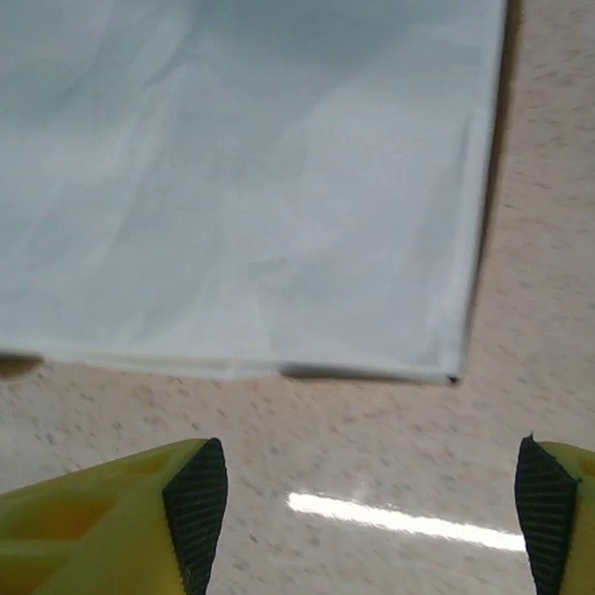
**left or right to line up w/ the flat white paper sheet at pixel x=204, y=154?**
left

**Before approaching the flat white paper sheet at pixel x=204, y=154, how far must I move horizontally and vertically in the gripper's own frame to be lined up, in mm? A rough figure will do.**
left by 51; up by 33

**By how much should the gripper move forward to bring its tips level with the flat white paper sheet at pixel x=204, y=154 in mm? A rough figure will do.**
88

